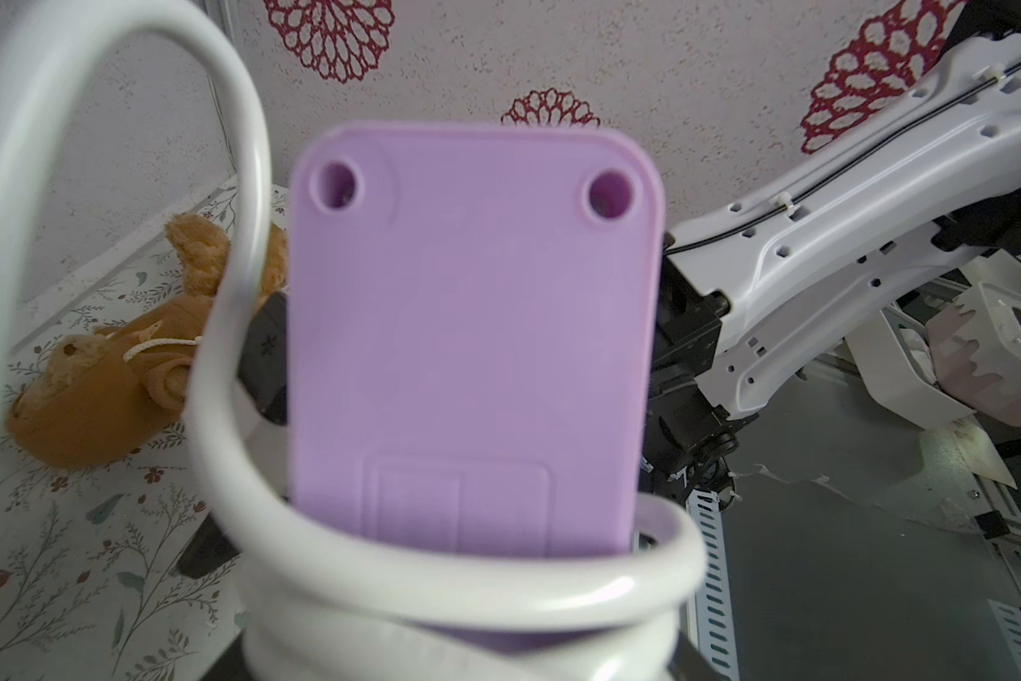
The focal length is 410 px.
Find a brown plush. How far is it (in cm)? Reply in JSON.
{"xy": [98, 402], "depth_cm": 35.8}
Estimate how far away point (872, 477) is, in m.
0.560
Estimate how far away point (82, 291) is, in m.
0.532
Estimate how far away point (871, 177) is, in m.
0.201
